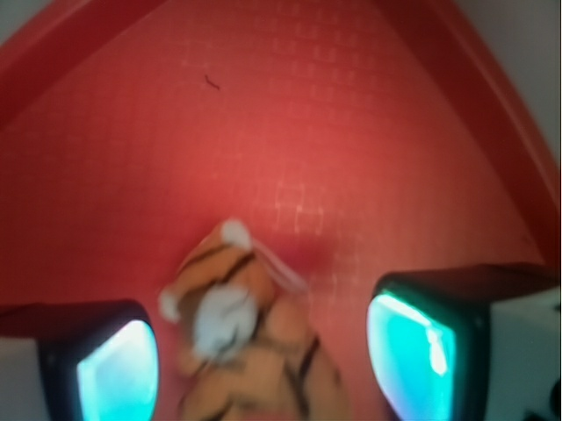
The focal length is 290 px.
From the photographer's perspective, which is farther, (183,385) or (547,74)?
(547,74)

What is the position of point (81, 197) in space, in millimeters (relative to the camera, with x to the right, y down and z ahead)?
(-65, -6, 99)

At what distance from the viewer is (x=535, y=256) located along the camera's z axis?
4.65 inches

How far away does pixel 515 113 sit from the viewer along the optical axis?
104 millimetres

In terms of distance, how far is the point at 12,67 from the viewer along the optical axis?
94 mm

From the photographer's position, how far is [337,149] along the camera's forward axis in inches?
4.31

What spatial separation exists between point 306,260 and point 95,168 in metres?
0.08

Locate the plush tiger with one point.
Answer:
(241, 333)

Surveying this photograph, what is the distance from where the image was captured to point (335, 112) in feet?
0.36

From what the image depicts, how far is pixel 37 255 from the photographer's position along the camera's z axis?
0.10 m

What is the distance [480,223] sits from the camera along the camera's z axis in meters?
0.12

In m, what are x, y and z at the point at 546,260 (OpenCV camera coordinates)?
(0.124, 0.020, 0.116)

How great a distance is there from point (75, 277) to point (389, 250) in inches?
4.56

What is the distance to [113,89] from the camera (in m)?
0.10

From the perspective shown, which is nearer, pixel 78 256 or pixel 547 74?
pixel 78 256

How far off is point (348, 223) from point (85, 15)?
124mm
